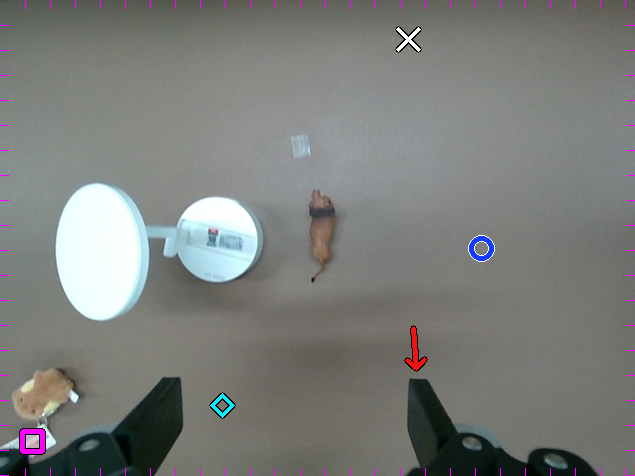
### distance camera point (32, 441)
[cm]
60.1 centimetres

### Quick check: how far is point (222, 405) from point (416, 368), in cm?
29.7 centimetres

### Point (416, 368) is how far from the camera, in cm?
56.0 centimetres

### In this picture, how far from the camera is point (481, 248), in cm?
54.1 centimetres

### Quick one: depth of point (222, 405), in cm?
58.5 centimetres

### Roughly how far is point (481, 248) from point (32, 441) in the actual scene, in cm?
74.8 centimetres

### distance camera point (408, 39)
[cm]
52.6 centimetres

